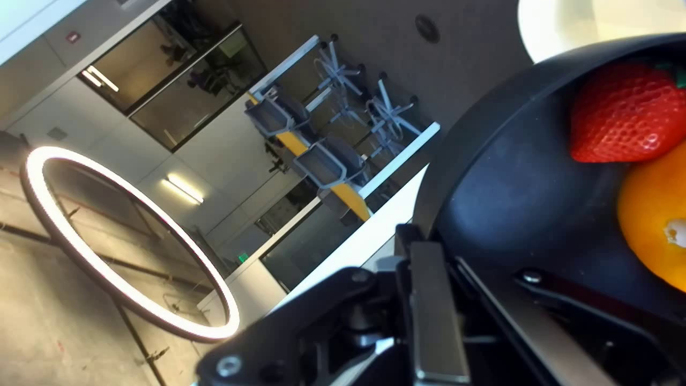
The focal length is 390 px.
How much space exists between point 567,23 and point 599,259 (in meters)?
0.176

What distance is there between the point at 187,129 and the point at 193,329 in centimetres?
410.7

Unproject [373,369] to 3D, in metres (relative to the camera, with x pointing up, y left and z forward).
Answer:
(-0.038, -0.006, 0.085)

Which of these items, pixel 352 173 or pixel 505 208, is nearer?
pixel 505 208

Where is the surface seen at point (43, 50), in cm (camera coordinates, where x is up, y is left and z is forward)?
(167.6, 348.4, 455.4)

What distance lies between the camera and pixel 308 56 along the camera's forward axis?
4349 millimetres

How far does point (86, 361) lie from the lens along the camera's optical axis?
9.282ft

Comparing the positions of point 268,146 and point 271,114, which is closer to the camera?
point 271,114

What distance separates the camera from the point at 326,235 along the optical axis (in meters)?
6.319

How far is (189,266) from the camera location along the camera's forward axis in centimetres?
574.9

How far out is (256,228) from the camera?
282.40 inches

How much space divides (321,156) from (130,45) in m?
3.788

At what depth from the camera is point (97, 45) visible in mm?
4673

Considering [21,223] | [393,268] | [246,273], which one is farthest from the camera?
[246,273]

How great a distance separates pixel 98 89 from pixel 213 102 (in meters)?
1.635

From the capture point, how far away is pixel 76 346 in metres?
2.853

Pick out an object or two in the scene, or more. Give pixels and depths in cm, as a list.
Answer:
- strawberry (624, 116): 17.2 cm
- orange (656, 214): 18.8 cm
- black bowl (504, 187): 21.3 cm

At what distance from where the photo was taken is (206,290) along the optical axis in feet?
18.245
